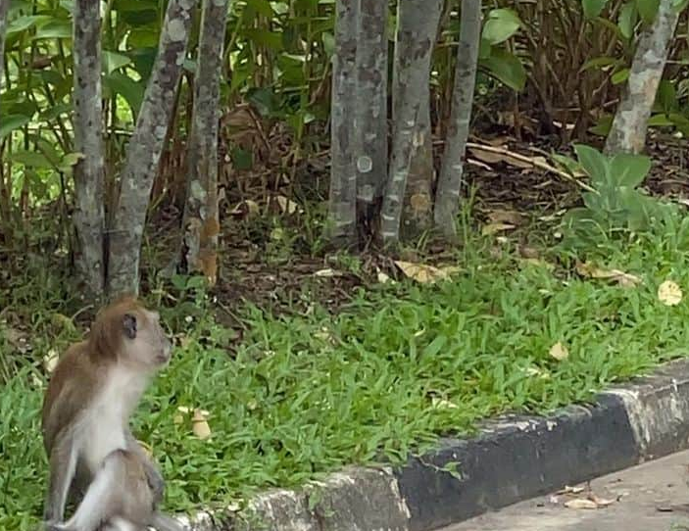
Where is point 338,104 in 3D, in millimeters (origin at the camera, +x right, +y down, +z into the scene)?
(-19, -510, 6618)

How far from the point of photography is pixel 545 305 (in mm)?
6520

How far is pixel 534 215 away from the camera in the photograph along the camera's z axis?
7514mm

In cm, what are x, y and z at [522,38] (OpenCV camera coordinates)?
(70, -89, 821)

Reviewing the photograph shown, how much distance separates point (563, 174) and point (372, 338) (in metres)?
1.99

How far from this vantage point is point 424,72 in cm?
663

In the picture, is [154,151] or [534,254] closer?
[154,151]

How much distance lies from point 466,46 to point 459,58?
55mm

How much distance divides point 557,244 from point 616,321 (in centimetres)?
75

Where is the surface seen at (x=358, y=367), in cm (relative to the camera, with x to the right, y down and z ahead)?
(4, 28, 580)

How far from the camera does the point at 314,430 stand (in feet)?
17.1

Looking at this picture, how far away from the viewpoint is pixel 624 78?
7973 mm

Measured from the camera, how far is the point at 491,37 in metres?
7.43

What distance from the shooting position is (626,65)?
26.7 feet

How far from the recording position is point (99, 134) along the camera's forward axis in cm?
596

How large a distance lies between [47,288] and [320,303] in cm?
87

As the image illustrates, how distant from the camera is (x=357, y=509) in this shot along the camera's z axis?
5.02 meters

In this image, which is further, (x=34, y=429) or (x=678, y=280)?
(x=678, y=280)

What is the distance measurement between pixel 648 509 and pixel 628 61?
3106 millimetres

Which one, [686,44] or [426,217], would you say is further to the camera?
[686,44]

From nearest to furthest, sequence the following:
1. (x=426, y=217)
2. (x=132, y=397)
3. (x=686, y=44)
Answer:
(x=132, y=397), (x=426, y=217), (x=686, y=44)

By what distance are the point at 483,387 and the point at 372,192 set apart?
1239 millimetres

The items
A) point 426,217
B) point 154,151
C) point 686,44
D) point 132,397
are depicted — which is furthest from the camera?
point 686,44
